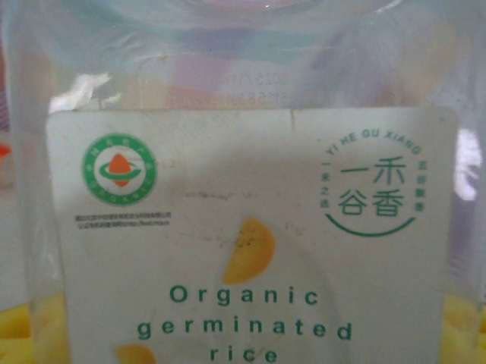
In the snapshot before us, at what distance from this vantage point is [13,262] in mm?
418

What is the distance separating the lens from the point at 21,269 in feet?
1.359

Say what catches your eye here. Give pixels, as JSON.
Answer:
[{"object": "rice-labelled bottle", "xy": [243, 228]}]

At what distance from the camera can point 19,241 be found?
0.437 metres
